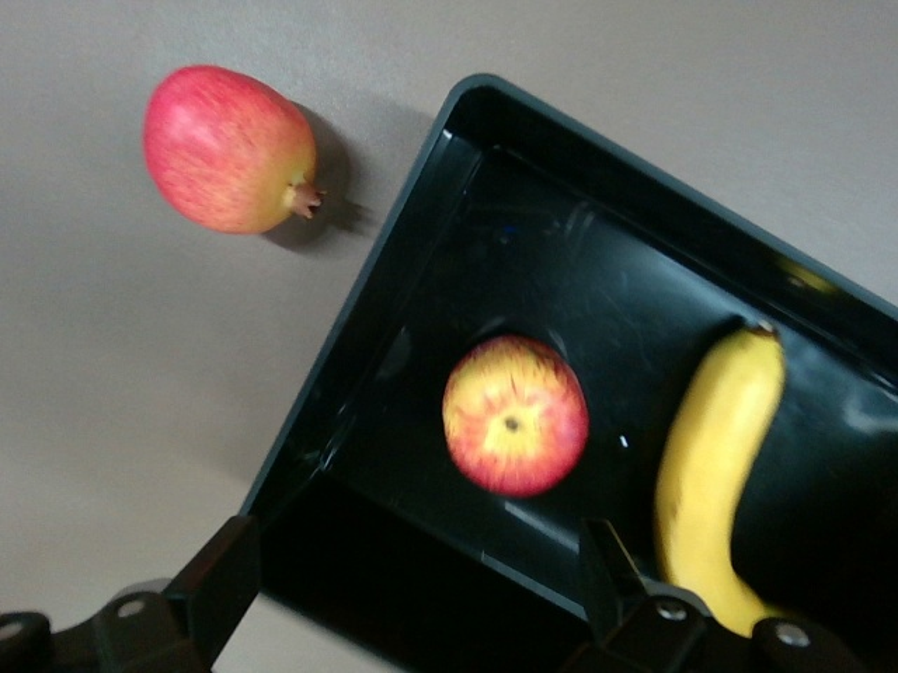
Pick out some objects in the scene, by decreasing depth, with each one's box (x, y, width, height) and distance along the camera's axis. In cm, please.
1. black plastic tray: [244, 76, 654, 594]; 29.3 cm
2. yellow banana: [655, 324, 131, 313]; 26.7 cm
3. red yellow apple: [442, 335, 147, 163]; 24.6 cm
4. red yellow apple: [143, 64, 178, 170]; 23.4 cm

